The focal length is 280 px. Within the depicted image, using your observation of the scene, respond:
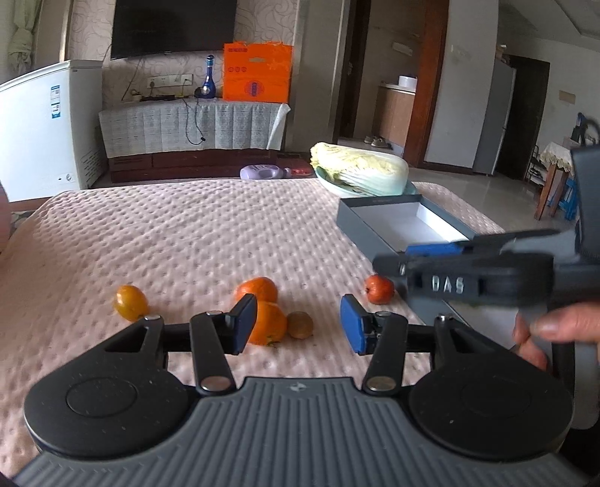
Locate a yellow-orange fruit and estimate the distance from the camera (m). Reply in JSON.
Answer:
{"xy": [130, 302], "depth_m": 0.214}

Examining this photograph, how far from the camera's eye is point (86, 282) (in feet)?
0.816

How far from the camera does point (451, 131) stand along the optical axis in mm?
2474

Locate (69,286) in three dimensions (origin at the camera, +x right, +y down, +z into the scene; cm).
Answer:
(-26.2, 5.8, 23.6)

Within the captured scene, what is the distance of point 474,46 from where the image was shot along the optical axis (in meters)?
1.954

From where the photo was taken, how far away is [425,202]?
455 millimetres

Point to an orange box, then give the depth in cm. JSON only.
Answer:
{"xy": [258, 72], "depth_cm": 145.8}

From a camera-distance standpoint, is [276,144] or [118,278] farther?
[276,144]

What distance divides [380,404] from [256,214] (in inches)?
15.36

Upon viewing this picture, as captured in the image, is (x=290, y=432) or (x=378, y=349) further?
(x=378, y=349)

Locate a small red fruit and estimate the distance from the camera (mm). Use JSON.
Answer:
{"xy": [380, 289], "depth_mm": 271}

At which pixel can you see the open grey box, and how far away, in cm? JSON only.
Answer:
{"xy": [398, 221], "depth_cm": 44.4}

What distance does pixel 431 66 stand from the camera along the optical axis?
2088 mm

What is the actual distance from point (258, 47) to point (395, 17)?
2655 millimetres

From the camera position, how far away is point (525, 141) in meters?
2.965

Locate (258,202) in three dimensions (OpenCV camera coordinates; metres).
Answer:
(-0.068, -0.055, 0.461)

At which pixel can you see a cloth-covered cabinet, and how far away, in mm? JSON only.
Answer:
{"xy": [191, 124], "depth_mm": 1520}

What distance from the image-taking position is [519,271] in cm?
9.8

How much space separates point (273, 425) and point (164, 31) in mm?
2202

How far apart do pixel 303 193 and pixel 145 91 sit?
6.228 feet

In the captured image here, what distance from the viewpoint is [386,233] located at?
1.333ft

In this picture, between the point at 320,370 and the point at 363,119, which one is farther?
the point at 363,119

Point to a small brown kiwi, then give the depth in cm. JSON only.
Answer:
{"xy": [300, 324], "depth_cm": 23.2}
